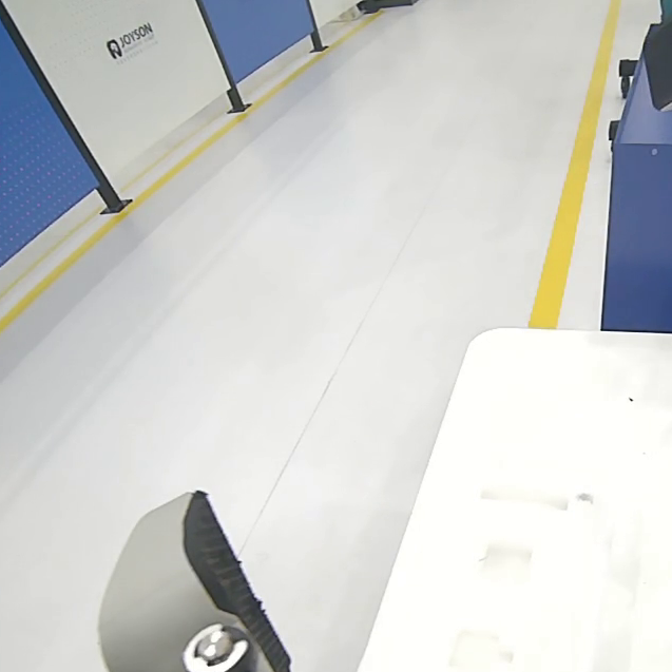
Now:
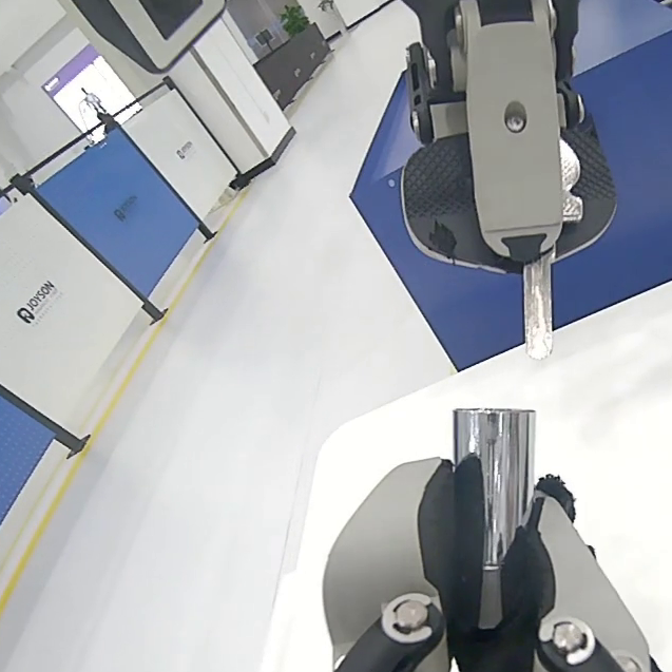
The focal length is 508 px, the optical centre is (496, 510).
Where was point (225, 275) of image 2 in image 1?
[323, 97]
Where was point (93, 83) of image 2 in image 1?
out of view
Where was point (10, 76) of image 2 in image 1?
out of view
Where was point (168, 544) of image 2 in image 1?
[196, 347]
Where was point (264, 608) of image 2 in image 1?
[285, 447]
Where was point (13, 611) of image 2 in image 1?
[5, 345]
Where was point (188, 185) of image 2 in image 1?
out of view
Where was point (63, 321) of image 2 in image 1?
[148, 71]
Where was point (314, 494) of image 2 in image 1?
[462, 379]
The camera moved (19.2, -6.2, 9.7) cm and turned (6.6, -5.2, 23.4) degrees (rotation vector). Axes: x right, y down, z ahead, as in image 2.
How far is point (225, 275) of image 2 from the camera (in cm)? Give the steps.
Same point in image 1: (323, 97)
Lens distortion: too large to triangulate
Depth by eye ≈ 371.9 cm
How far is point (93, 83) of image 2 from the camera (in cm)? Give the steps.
Same point in image 1: out of view, so can't triangulate
Depth by eye ≈ 410.1 cm
